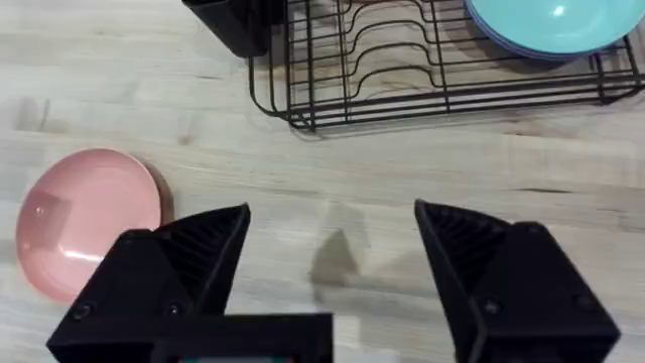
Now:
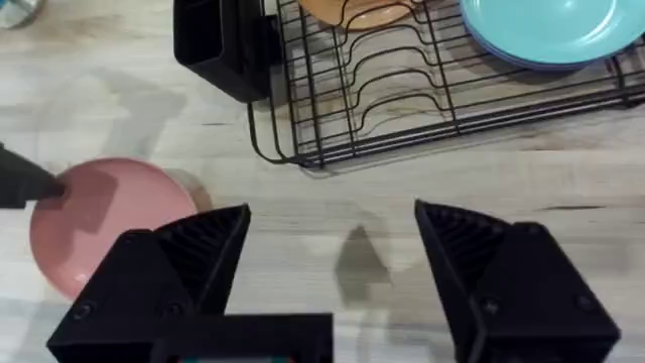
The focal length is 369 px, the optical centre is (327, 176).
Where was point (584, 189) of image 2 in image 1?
[556, 174]
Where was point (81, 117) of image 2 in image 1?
[66, 54]
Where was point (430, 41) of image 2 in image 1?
[431, 20]
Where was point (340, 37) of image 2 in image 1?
[343, 6]
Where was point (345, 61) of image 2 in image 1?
[346, 29]
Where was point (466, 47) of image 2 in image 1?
[463, 30]
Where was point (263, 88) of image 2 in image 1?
[264, 44]
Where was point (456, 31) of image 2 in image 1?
[455, 14]
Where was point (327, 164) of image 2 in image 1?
[318, 128]
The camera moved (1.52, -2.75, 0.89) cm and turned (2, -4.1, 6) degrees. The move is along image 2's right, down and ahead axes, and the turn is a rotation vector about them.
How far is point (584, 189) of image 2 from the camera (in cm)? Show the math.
Match in image 1: (556, 174)
Lens distortion: small
Without the rotation = (556, 174) rotated by (-2, 4.1, -6) degrees = (593, 161)
Disparity in y = 161 - 189 = -28 px
Pixels from centre = 161 - 176 = -15 px
Depth = (focal length * move down - pixels from centre * move ahead) / disparity = (369 * (-2.75) - (-15) * 0.89) / (-28) = (-1014.75 - (-13.35)) / (-28) = -1001.4 / (-28) = 35.8 cm
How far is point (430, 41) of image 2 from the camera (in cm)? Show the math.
Match in image 1: (431, 20)
Lens distortion: small
Without the rotation = (431, 20) rotated by (-2, 4.1, -6) degrees = (442, 20)
Disparity in y = 20 - 41 = -21 px
Pixels from centre = 20 - 176 = -156 px
Depth = (focal length * move down - pixels from centre * move ahead) / disparity = (369 * (-2.75) - (-156) * 0.89) / (-21) = (-1014.75 - (-138.84)) / (-21) = -875.91 / (-21) = 41.7 cm
